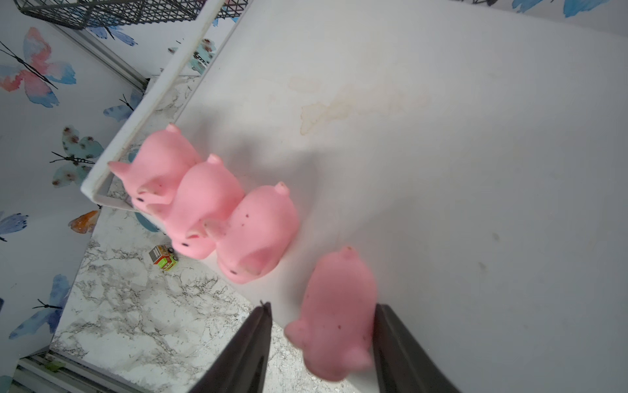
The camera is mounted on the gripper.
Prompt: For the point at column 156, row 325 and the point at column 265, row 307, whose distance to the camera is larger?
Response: the point at column 156, row 325

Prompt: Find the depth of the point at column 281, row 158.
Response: 13.0 cm

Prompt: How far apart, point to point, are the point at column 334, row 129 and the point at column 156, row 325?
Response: 58.6 cm

